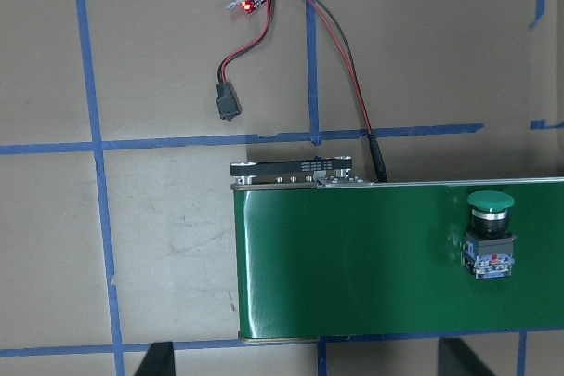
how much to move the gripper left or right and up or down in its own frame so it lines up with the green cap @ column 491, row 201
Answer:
right by 0.188 meters, up by 0.024 meters
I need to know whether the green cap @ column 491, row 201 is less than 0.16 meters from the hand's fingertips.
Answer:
no
